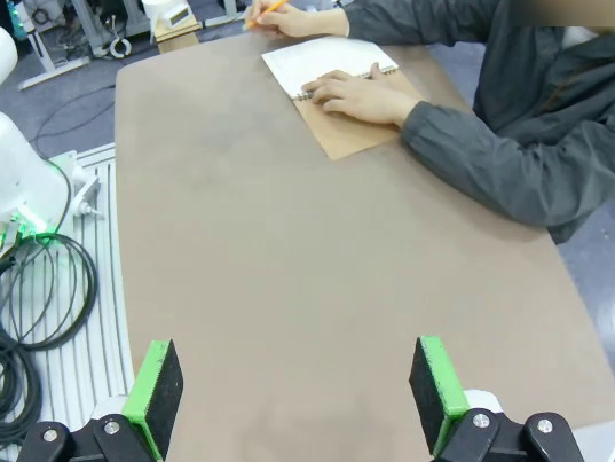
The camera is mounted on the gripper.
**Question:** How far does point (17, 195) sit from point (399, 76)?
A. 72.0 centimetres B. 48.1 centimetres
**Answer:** A

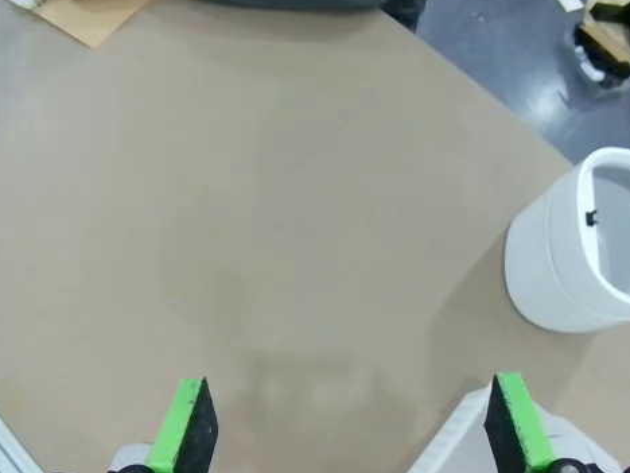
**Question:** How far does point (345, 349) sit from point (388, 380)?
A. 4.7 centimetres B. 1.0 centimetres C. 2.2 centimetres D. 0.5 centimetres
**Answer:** A

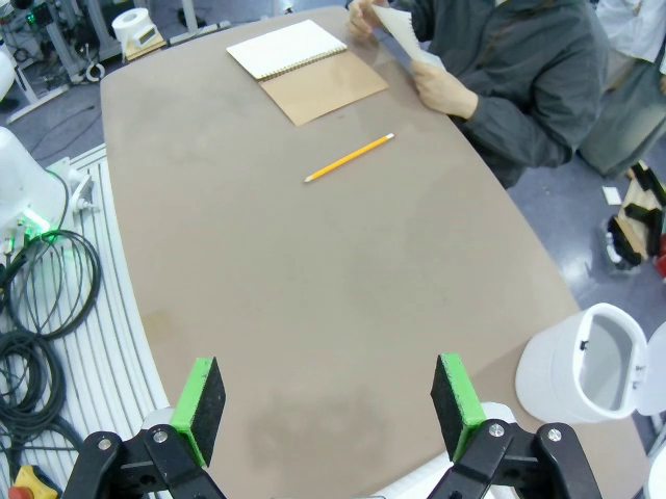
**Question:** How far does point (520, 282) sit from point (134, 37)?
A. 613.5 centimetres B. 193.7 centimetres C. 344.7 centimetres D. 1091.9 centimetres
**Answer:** B

